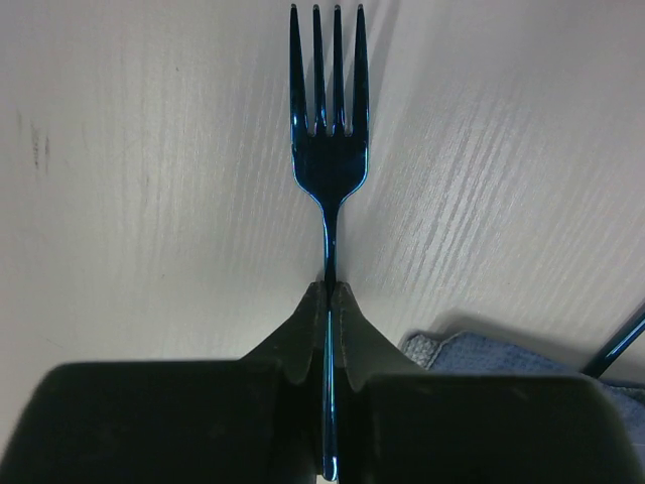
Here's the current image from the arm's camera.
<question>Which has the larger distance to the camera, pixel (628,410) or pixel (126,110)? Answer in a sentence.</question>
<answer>Pixel (628,410) is the more distant one.</answer>
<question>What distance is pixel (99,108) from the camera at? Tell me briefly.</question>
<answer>Estimated at 11.6 cm.</answer>
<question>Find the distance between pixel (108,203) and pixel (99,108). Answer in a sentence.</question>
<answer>I get 3.1 cm.</answer>
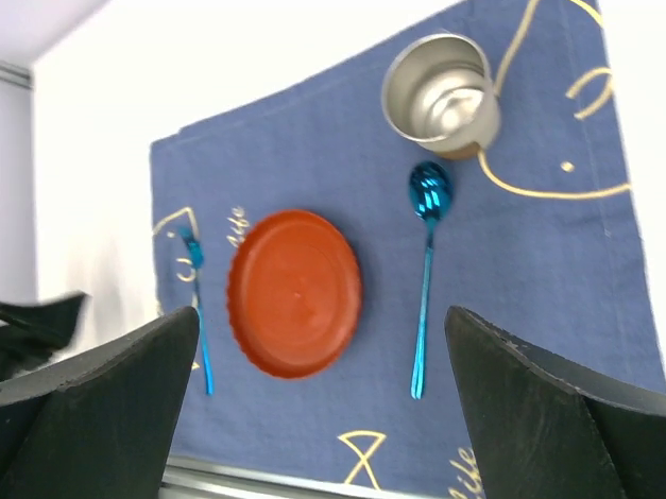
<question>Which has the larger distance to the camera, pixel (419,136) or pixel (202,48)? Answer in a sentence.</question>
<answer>Pixel (202,48) is the more distant one.</answer>
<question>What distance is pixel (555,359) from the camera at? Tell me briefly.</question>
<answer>Estimated at 9.6 cm.</answer>
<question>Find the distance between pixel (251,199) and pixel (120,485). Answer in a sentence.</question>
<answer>I get 41.5 cm.</answer>
